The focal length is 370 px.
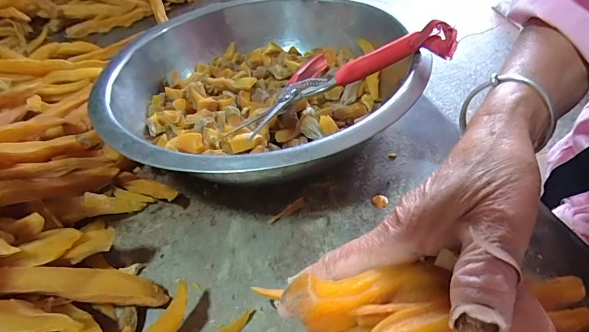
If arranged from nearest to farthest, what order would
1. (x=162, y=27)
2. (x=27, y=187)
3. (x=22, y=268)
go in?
(x=22, y=268) < (x=27, y=187) < (x=162, y=27)

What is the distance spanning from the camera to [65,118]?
1.207 feet

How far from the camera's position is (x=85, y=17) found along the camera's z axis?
650mm

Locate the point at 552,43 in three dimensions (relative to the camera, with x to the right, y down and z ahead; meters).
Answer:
(0.180, -0.085, 0.245)

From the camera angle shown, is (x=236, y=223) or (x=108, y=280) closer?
(x=108, y=280)

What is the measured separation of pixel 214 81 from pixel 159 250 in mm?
174

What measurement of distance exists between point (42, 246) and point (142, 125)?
134mm

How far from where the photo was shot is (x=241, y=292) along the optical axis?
0.903 ft

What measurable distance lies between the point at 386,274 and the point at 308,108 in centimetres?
20.7

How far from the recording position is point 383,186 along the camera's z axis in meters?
0.319

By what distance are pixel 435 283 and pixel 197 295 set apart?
0.601 feet

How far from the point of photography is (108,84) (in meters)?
0.331

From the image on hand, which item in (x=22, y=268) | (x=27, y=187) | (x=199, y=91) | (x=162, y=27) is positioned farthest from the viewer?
(x=162, y=27)

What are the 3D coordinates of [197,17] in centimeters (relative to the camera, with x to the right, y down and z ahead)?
(-10.9, -16.9, 43.1)

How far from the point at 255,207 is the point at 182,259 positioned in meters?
0.071

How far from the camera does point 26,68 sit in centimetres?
46.1

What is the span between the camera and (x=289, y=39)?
0.458 meters

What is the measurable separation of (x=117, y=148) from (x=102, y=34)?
448 mm

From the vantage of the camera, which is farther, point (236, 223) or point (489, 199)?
point (236, 223)

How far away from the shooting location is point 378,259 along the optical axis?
16.6 cm

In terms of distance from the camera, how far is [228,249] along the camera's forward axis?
0.988ft

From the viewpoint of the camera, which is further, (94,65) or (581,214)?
(94,65)

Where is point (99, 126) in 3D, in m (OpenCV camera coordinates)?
(-0.146, -0.030, 0.291)
